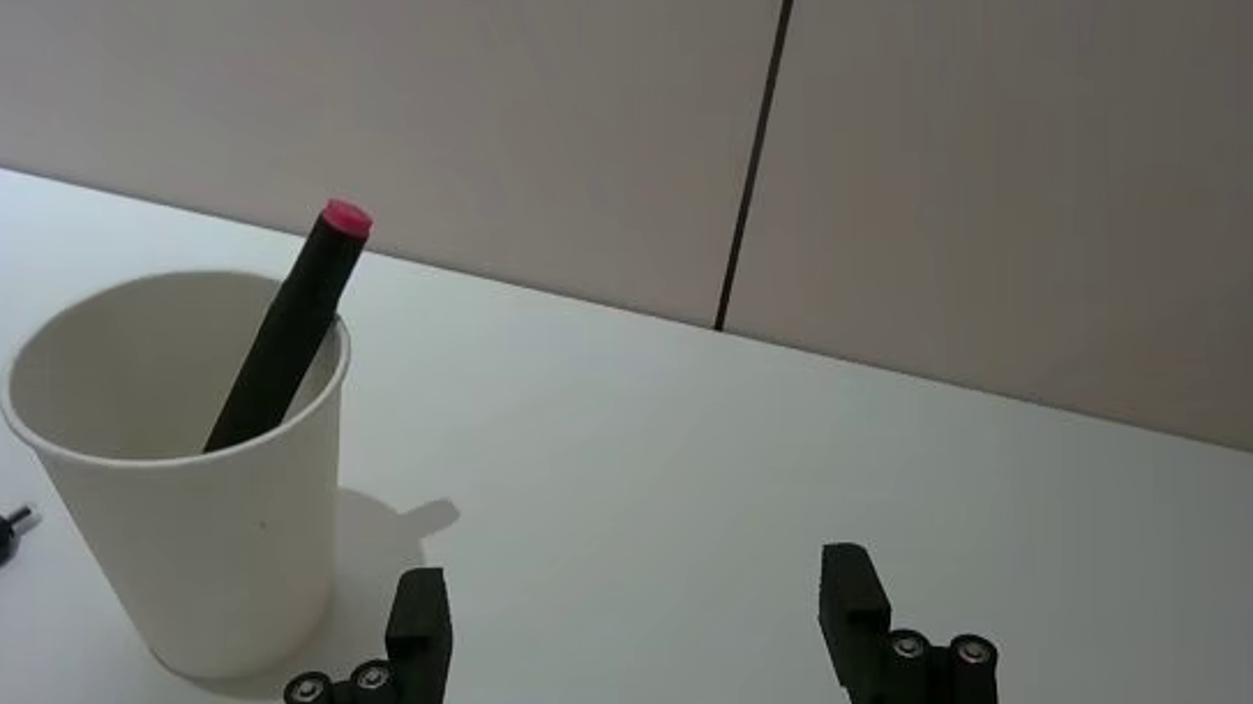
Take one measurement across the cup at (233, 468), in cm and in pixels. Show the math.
Physical span ~ 13.1 cm
Edges: (120, 286), (323, 611)
Span in pixels = sqrt((323 - 120)**2 + (611 - 286)**2) = 383 px
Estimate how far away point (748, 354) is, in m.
0.486
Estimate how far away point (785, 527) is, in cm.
39.3
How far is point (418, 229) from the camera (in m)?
0.505
